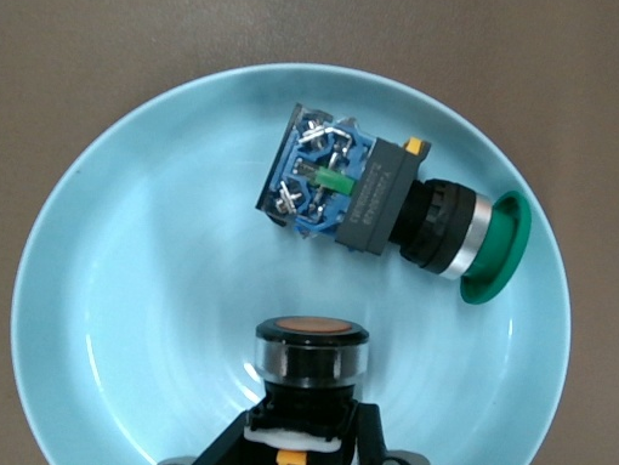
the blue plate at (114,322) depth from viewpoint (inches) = 6.8
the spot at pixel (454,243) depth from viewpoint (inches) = 5.4
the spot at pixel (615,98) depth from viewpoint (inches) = 6.4
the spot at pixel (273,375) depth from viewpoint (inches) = 5.3
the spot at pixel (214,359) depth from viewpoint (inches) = 6.9
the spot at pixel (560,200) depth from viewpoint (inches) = 6.7
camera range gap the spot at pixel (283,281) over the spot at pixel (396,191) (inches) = 1.3
